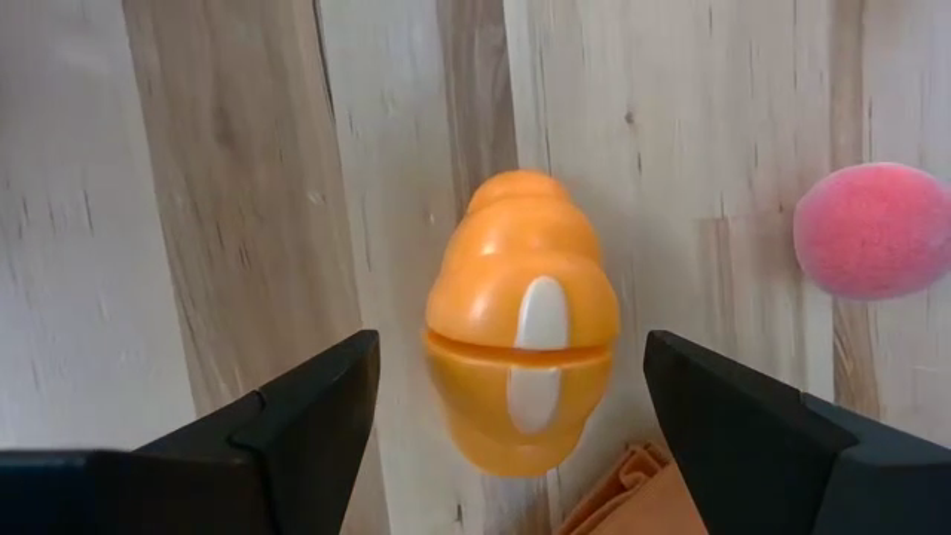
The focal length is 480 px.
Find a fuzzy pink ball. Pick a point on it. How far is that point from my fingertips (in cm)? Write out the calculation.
Where the fingertips would meet: at (523, 355), depth: about 11.0 cm
Fuzzy pink ball: at (872, 231), depth: about 11.1 cm
Forward = object depth - fingertip depth = 11.1 - 11.0 = 0.1 cm
Right of the fingertips: about 8.2 cm
Down from the fingertips: about -2.9 cm
Distance = sqrt(forward^2 + right^2 + down^2) = sqrt(0.1^2 + 8.2^2 + (-2.9)^2) = 8.7 cm
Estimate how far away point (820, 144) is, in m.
0.132
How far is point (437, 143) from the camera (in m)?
0.120
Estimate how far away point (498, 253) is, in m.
0.095
